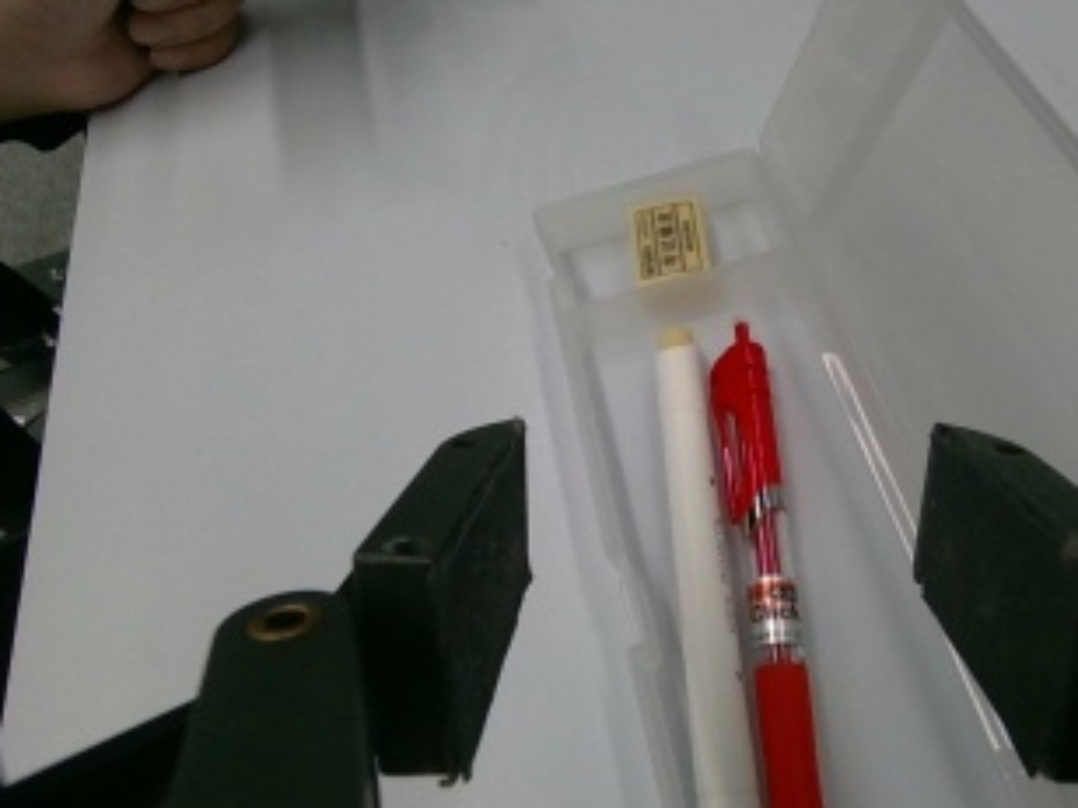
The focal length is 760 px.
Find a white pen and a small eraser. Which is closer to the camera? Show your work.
White pen: pixel (708, 578), depth ≈ 17.7 cm
Small eraser: pixel (670, 236), depth ≈ 22.7 cm
Depths: 17.7 < 22.7
Closer: white pen
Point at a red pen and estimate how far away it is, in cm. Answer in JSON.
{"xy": [740, 404], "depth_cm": 19.7}
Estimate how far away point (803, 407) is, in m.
0.21
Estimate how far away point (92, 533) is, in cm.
22.4
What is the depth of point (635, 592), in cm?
18.9
